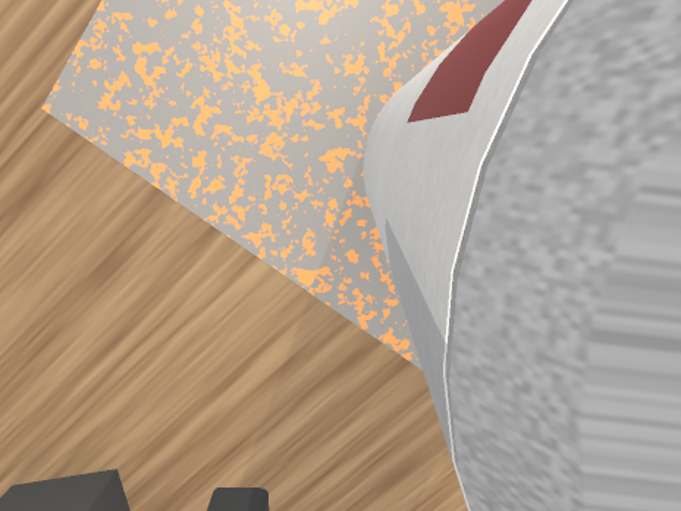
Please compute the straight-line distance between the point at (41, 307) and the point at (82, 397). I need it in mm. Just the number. 30
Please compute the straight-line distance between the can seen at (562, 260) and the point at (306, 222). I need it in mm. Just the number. 136
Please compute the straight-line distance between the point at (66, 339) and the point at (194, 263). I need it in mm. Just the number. 46
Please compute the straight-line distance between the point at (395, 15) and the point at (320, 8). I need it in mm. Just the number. 19
